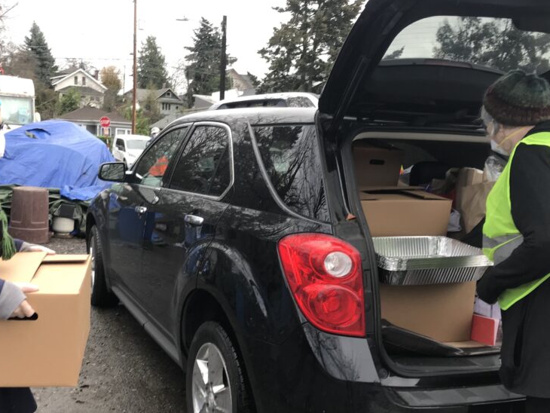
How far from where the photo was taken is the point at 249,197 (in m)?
2.59

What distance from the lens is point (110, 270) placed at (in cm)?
455

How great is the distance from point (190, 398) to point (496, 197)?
1.80 m

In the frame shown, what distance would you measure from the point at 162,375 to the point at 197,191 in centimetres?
151

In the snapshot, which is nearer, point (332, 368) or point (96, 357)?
point (332, 368)

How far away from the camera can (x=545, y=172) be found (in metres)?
1.86

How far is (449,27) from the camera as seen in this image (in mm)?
2306

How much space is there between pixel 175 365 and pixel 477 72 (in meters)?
2.81

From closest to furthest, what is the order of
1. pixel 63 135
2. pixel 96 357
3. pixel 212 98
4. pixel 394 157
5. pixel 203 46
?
pixel 394 157 < pixel 96 357 < pixel 63 135 < pixel 212 98 < pixel 203 46

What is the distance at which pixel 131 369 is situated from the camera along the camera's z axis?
394cm

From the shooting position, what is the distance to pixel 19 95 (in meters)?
13.4

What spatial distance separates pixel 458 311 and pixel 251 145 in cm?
131

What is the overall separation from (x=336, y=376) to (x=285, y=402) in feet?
0.85

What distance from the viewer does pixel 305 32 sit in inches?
1235

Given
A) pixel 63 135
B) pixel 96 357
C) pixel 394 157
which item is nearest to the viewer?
pixel 394 157

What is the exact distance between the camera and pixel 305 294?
2087mm

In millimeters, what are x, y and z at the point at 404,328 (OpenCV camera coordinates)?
(607, 575, 2632)

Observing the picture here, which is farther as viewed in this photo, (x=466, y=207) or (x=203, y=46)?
(x=203, y=46)

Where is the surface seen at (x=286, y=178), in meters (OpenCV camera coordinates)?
(0.05, -0.12, 2.44)

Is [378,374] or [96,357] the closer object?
[378,374]

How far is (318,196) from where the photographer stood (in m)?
2.27

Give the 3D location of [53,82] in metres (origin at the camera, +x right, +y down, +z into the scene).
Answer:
(-30.47, -17.05, 75.88)

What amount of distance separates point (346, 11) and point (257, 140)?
30.1 m
